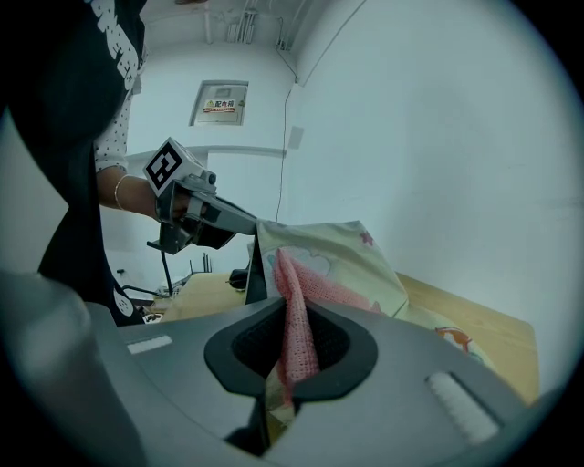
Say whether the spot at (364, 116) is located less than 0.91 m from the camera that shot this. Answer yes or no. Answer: Yes.
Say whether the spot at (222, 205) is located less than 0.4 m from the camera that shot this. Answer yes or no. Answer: Yes.
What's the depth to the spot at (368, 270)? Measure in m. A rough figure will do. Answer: ~0.16 m.
